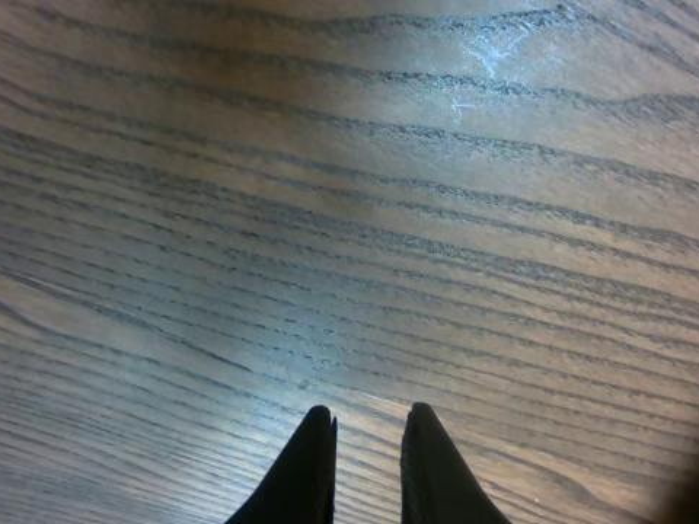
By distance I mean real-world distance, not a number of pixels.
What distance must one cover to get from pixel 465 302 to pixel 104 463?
131 mm

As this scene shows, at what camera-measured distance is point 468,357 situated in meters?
0.147

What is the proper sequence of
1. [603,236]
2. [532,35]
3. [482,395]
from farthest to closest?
[482,395]
[603,236]
[532,35]

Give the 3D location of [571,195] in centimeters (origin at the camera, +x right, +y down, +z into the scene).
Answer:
(6.1, -1.8, 12.7)

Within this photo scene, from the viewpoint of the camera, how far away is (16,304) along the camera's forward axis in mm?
135

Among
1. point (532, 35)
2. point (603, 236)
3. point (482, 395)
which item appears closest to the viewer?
point (532, 35)

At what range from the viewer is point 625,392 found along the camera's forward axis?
15.4cm

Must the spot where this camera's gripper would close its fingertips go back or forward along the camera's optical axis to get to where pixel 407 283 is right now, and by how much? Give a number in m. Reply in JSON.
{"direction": "forward", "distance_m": 0.041}

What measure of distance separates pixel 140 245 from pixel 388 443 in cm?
10.1

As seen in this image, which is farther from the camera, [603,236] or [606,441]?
[606,441]

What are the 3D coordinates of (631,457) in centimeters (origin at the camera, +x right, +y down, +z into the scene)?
(10.2, 7.1, 16.7)

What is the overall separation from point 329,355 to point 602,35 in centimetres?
11.2

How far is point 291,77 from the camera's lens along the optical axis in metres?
0.114

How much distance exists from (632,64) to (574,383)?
0.317 ft

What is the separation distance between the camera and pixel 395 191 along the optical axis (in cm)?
12.5

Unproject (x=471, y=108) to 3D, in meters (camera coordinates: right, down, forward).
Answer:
(0.030, -0.038, 0.117)

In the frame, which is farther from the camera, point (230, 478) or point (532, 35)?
point (230, 478)

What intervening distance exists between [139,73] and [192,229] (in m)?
0.040

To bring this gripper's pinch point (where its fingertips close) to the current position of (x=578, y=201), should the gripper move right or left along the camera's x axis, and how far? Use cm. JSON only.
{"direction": "right", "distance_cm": 6.2}

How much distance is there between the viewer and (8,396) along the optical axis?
0.147 meters

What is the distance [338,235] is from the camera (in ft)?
0.426

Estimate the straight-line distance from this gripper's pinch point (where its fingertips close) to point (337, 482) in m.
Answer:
0.084

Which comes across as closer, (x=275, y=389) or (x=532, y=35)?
(x=532, y=35)

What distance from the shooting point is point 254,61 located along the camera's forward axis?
0.368ft

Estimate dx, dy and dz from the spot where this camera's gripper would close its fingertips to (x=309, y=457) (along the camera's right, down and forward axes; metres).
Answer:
(-0.007, -0.004, -0.023)

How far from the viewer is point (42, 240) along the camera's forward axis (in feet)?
0.419

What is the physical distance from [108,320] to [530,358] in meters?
0.128
